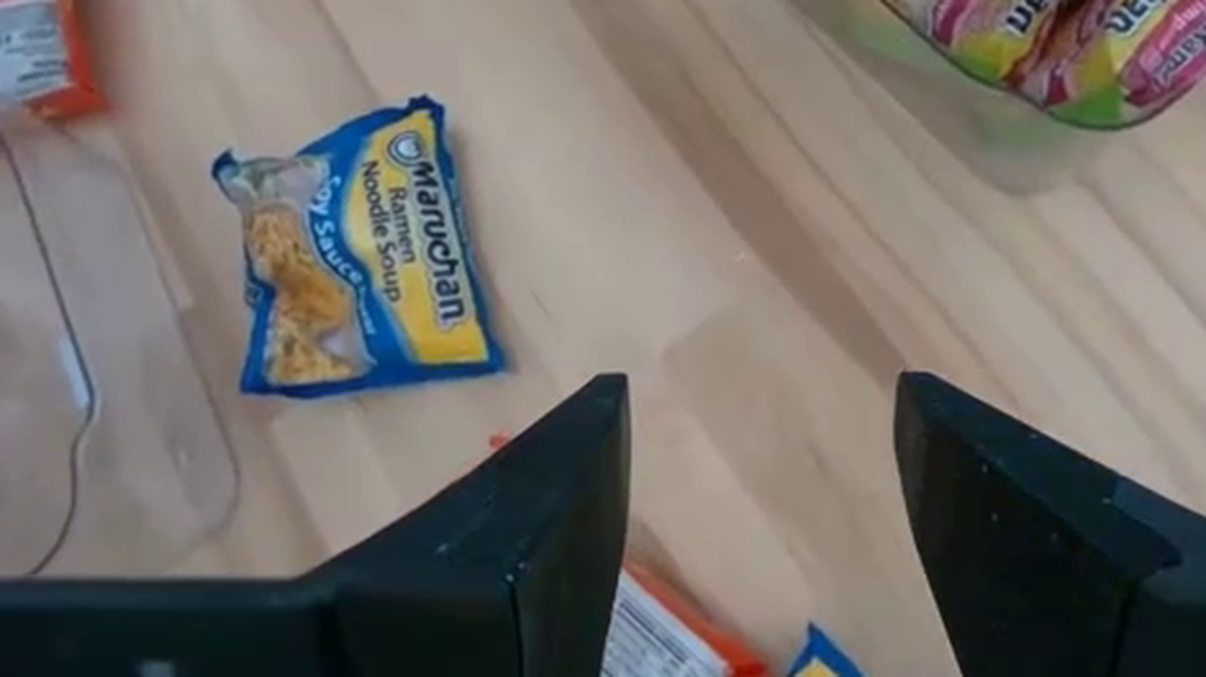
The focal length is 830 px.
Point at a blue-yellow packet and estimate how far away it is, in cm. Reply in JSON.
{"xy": [352, 275], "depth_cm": 37.8}
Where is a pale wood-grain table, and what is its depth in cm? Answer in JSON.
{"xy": [727, 234], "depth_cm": 40.3}
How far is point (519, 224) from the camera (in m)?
0.418
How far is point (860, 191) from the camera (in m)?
0.399
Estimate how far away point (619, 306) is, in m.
0.401
